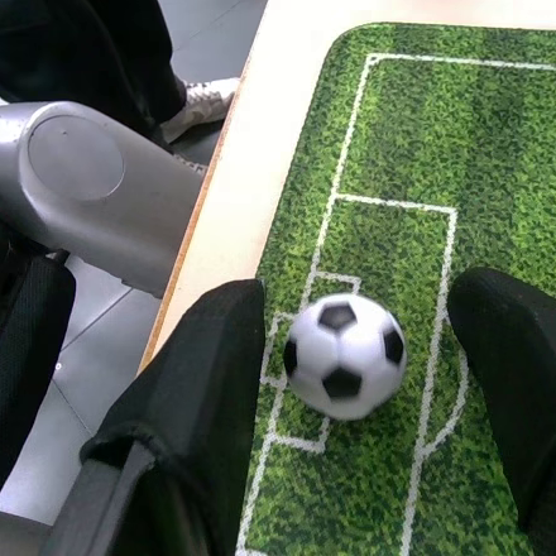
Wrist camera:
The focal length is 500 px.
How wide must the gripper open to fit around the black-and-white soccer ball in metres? 0.022
